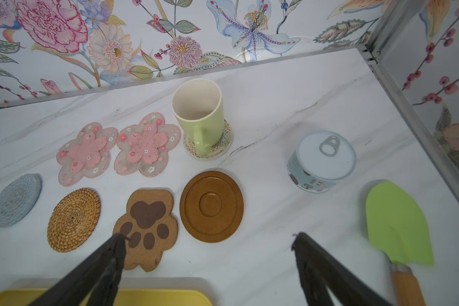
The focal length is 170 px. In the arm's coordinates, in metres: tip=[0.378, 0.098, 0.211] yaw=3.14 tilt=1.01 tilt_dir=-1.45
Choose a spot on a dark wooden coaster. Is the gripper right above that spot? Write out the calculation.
Dark wooden coaster: at (211, 200)
Spot straight below the gripper: (230, 248)
Error right in the picture: about -0.026 m
Error up in the picture: about 0.068 m
Picture right, in the arm's axes = (cos(yaw), sin(yaw)) = (cos(3.14), sin(3.14)) = (-1.000, 0.002)
Picture up, in the arm's axes = (-sin(yaw), cos(yaw)) = (-0.002, -1.000)
Move = error right * picture right + error up * picture up = -0.026 * (-1.000, 0.002) + 0.068 * (-0.002, -1.000) = (0.026, -0.068) m
Goal = tip + move = (0.378, 0.098) + (0.026, -0.068) = (0.404, 0.030) m
Distance to move = sqrt(0.026^2 + (-0.068)^2) = 0.073 m
Lined up (within 0.02 m)? 0.073 >= 0.02, so no
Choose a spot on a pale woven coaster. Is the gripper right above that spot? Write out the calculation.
Pale woven coaster: at (74, 219)
Spot straight below the gripper: (230, 248)
Error right in the picture: about -0.294 m
Error up in the picture: about 0.049 m
Picture right, in the arm's axes = (cos(yaw), sin(yaw)) = (cos(3.14), sin(3.14)) = (-1.000, 0.002)
Picture up, in the arm's axes = (-sin(yaw), cos(yaw)) = (-0.002, -1.000)
Move = error right * picture right + error up * picture up = -0.294 * (-1.000, 0.002) + 0.049 * (-0.002, -1.000) = (0.294, -0.050) m
Goal = tip + move = (0.378, 0.098) + (0.294, -0.050) = (0.672, 0.048) m
Distance to move = sqrt(0.294^2 + (-0.050)^2) = 0.298 m
Lined up (within 0.02 m)? 0.298 >= 0.02, so no
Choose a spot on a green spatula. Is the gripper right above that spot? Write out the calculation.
Green spatula: at (396, 222)
Spot straight below the gripper: (230, 248)
Error right in the picture: about 0.232 m
Error up in the picture: about 0.027 m
Picture right, in the arm's axes = (cos(yaw), sin(yaw)) = (cos(3.14), sin(3.14)) = (-1.000, 0.002)
Picture up, in the arm's axes = (-sin(yaw), cos(yaw)) = (-0.002, -1.000)
Move = error right * picture right + error up * picture up = 0.232 * (-1.000, 0.002) + 0.027 * (-0.002, -1.000) = (-0.232, -0.027) m
Goal = tip + move = (0.378, 0.098) + (-0.232, -0.027) = (0.146, 0.071) m
Distance to move = sqrt((-0.232)^2 + (-0.027)^2) = 0.234 m
Lined up (within 0.02 m)? 0.234 >= 0.02, so no
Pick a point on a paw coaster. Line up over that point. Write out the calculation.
Paw coaster: at (148, 225)
Spot straight below the gripper: (230, 248)
Error right in the picture: about -0.137 m
Error up in the picture: about 0.034 m
Picture right, in the arm's axes = (cos(yaw), sin(yaw)) = (cos(3.14), sin(3.14)) = (-1.000, 0.002)
Picture up, in the arm's axes = (-sin(yaw), cos(yaw)) = (-0.002, -1.000)
Move = error right * picture right + error up * picture up = -0.137 * (-1.000, 0.002) + 0.034 * (-0.002, -1.000) = (0.137, -0.034) m
Goal = tip + move = (0.378, 0.098) + (0.137, -0.034) = (0.515, 0.064) m
Distance to move = sqrt(0.137^2 + (-0.034)^2) = 0.141 m
Lined up before moving (within 0.02 m)? 0.141 >= 0.02, so no
